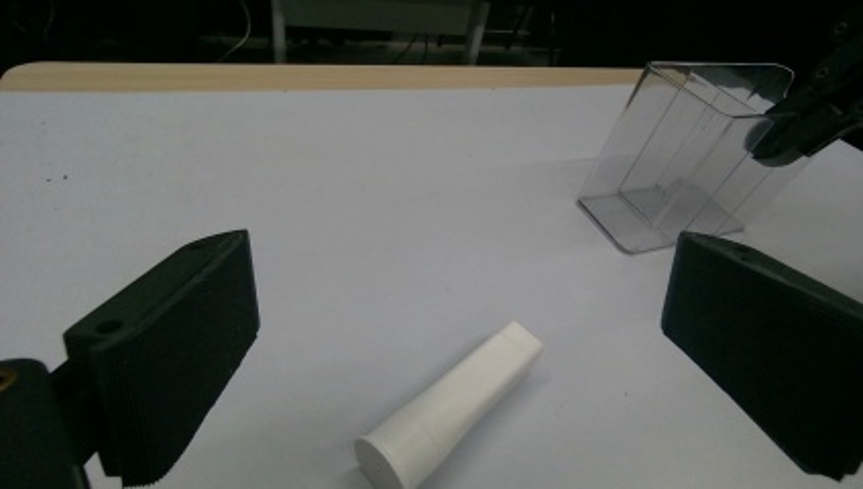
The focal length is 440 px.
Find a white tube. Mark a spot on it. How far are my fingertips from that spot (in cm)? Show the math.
Where the fingertips would meet: pixel (471, 252), depth ≈ 11.2 cm
White tube: pixel (452, 406), depth ≈ 16.5 cm
Ahead = object depth - fingertip depth = 16.5 - 11.2 = 5.3 cm
Right of the fingertips ≈ -0.2 cm
Down from the fingertips ≈ 5.9 cm
Total distance = √(ahead² + right² + down²) = √(5.3² + (-0.2)² + 5.9²) = 7.9 cm
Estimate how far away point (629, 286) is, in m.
0.267
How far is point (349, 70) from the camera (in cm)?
42.8
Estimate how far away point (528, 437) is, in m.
0.186
